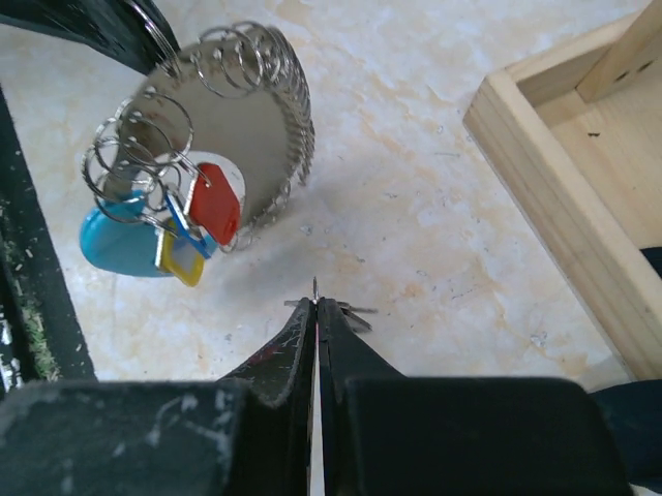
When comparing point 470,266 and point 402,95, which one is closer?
point 470,266

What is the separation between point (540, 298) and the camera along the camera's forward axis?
0.891ft

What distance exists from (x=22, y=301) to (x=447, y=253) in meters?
0.301

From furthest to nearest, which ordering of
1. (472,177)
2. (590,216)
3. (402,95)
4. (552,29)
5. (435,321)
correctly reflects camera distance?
1. (552,29)
2. (402,95)
3. (472,177)
4. (435,321)
5. (590,216)

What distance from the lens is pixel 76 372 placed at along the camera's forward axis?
26.9 cm

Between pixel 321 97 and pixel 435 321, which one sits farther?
pixel 321 97

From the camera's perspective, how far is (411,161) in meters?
0.302

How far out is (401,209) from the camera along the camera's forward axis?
290mm

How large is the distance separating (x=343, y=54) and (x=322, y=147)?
0.089 metres

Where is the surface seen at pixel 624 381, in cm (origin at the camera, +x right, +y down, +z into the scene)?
(18.7, 8.3, 25.5)

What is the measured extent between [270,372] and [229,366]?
0.191 m

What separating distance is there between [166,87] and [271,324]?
0.169m

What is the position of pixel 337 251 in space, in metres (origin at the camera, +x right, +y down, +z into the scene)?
(0.005, 0.000, 0.281)

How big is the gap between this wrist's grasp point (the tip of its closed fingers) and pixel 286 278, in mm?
129

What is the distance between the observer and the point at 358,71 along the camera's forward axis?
325 millimetres

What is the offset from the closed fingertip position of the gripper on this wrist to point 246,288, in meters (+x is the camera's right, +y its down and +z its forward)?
(-0.053, 0.005, 0.124)

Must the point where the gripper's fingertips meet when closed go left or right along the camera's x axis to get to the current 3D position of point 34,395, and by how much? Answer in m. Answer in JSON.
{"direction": "left", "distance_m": 0.021}

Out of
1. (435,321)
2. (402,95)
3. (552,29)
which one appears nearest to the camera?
(435,321)

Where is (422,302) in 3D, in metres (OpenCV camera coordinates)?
(0.061, 0.034, 0.271)

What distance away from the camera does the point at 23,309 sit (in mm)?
281

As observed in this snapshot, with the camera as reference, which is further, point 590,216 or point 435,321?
point 435,321

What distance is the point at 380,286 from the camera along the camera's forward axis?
10.78 inches

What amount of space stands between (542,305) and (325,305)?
0.199m

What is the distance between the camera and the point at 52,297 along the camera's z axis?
0.282m

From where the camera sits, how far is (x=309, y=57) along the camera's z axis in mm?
330

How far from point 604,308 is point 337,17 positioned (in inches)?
11.88

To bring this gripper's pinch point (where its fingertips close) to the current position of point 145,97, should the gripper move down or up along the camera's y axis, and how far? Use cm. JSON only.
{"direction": "up", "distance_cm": 7.0}
